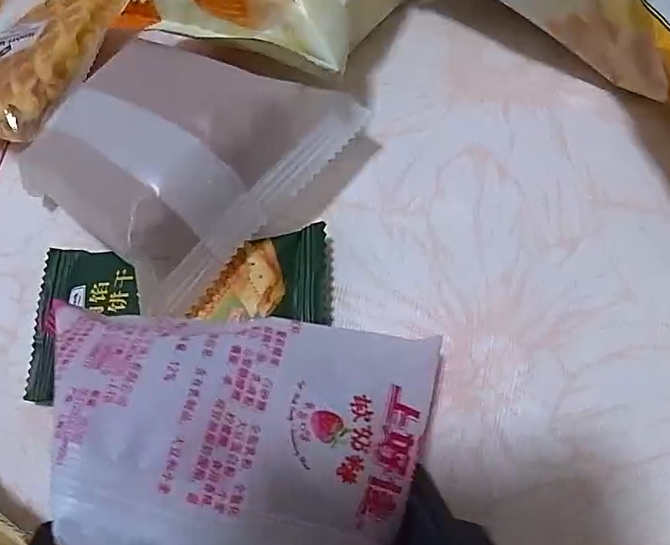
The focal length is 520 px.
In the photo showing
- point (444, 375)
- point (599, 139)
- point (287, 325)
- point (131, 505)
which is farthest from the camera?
point (599, 139)

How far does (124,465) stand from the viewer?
81 millimetres

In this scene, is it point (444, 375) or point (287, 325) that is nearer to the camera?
point (287, 325)

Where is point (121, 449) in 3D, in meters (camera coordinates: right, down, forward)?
(-0.038, 0.031, 0.082)

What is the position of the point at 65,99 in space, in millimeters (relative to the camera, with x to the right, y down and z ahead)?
(-91, -64, 155)

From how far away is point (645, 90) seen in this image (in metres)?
0.139

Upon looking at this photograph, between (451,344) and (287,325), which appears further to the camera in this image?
(451,344)

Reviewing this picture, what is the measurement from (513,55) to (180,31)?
116 millimetres

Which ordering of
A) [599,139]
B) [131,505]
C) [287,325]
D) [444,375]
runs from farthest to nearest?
[599,139] > [444,375] > [287,325] > [131,505]

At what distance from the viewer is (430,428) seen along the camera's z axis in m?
0.125

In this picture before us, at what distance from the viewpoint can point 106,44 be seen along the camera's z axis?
16.6cm

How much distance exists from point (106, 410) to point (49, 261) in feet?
0.315

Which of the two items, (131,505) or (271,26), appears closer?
(131,505)

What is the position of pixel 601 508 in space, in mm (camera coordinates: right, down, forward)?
(72, 57, 110)

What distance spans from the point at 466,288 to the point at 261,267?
0.186ft

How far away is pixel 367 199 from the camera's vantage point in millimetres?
153

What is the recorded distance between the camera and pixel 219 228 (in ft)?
0.427

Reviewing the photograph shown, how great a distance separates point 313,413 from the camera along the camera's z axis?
99 mm

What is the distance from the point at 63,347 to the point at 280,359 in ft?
0.148

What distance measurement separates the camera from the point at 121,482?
0.262ft

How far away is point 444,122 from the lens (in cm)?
16.0

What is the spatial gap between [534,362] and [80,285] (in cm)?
13.9

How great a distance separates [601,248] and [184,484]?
0.128m
